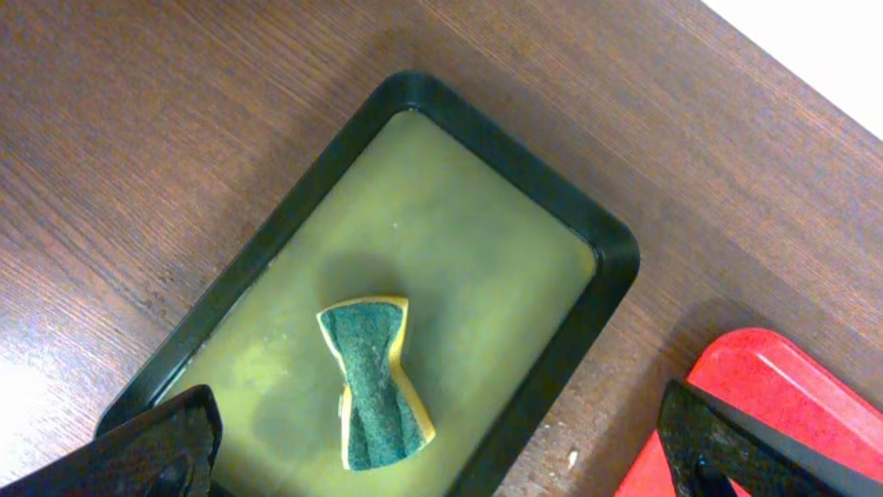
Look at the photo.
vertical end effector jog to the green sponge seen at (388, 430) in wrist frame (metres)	0.127 down
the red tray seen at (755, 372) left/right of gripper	right
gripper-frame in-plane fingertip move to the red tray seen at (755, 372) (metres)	0.222 to the right, 0.144 down
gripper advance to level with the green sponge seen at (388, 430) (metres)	0.108
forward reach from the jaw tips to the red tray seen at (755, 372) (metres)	0.174
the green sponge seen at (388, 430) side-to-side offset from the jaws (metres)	0.030 to the left
